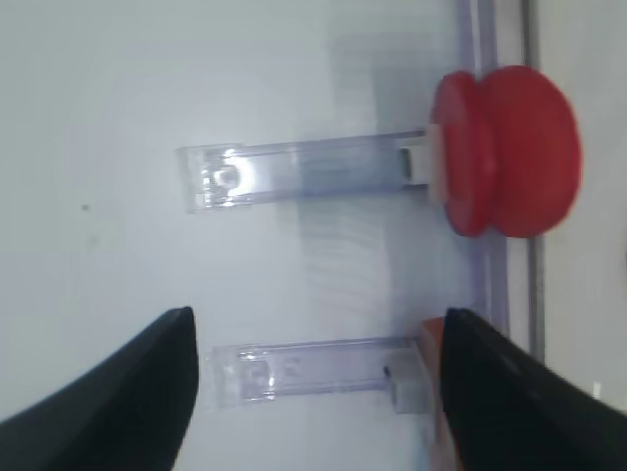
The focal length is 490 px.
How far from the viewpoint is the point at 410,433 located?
33.0cm

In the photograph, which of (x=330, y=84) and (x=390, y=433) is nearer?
(x=330, y=84)

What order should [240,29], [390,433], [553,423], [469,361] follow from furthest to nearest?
[390,433], [240,29], [469,361], [553,423]

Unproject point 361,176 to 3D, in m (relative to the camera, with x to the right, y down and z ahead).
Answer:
(0.029, -0.035, 0.291)

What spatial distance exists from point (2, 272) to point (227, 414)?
166mm

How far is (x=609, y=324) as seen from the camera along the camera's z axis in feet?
1.026

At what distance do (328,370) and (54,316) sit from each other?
0.177 m

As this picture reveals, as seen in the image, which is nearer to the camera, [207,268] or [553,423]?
[553,423]

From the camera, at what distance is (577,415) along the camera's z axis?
0.073 m

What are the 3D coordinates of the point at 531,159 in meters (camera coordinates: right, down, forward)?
(0.096, -0.033, 0.215)

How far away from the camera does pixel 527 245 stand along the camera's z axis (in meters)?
0.300

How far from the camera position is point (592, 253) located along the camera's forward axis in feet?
0.991

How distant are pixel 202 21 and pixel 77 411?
0.804 ft

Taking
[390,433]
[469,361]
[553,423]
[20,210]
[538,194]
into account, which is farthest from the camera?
[390,433]

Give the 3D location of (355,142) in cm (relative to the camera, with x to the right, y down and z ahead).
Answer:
(2.5, -5.5, 28.6)

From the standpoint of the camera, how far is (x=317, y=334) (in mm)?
315

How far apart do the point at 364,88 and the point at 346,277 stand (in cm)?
11.5

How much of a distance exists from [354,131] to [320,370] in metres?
0.153

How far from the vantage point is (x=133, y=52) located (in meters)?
0.275

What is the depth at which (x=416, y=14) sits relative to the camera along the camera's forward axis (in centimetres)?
26.9

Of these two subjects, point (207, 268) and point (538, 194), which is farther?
point (207, 268)

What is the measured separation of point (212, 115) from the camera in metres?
0.283

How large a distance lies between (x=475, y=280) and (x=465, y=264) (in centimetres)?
1.2
